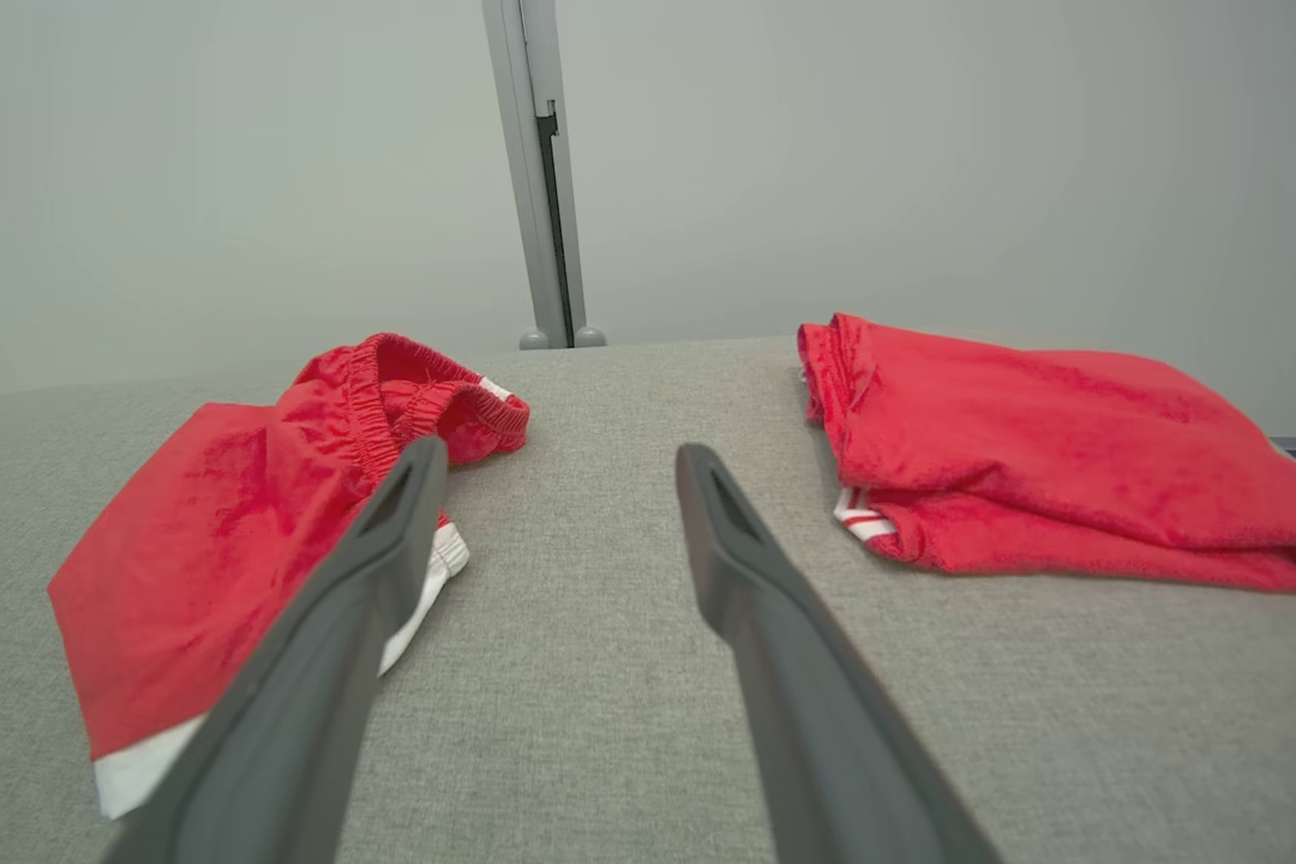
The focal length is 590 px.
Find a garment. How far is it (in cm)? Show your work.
Position in the image: (204, 544)
Endpoints: (77, 692), (438, 354)
Apparent size = sqrt((438 - 77)**2 + (692 - 354)**2) = 495 px
True size ~ 20.5 cm
Depth = focal length * true size / apparent size = 590 * 20.5 / 495 = 24.4 cm
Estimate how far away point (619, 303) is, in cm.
70.9
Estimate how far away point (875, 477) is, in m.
0.244
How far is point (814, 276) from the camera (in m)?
0.658
